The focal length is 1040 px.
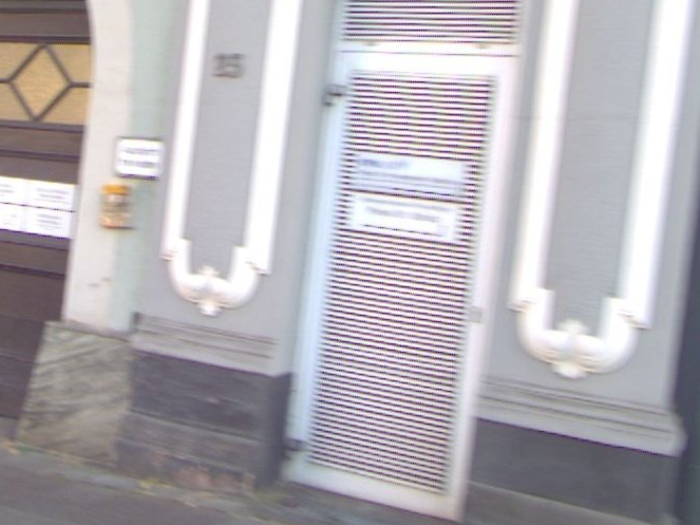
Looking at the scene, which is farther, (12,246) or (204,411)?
(12,246)

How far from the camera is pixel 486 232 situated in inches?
203

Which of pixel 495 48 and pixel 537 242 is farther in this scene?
pixel 495 48

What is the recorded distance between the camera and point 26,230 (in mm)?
6212

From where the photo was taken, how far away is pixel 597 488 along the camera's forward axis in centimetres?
464

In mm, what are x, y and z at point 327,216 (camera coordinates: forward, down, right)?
(5448, -234, -126)

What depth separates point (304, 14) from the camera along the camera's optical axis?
17.1 feet

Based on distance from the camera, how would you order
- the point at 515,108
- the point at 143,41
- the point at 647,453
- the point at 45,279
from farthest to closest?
the point at 45,279
the point at 143,41
the point at 515,108
the point at 647,453

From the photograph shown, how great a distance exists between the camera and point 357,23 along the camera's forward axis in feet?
17.6

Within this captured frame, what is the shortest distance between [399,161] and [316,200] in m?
0.46

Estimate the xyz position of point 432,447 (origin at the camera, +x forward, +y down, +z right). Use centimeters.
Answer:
(519, 86, 38)

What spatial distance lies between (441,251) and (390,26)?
1.12 m

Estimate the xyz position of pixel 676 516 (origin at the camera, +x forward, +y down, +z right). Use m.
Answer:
(4.88, 1.08, 1.41)

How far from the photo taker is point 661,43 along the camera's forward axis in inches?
183

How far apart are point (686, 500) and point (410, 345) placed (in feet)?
4.52

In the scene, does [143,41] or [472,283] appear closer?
[472,283]

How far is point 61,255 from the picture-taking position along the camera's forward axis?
19.9 feet

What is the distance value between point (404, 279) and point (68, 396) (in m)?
1.97

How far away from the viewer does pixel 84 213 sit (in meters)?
5.73

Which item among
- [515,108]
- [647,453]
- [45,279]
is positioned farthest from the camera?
[45,279]

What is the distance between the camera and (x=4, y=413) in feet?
20.2

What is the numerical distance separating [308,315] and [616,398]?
1570 mm

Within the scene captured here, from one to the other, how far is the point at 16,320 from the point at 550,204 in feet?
10.7
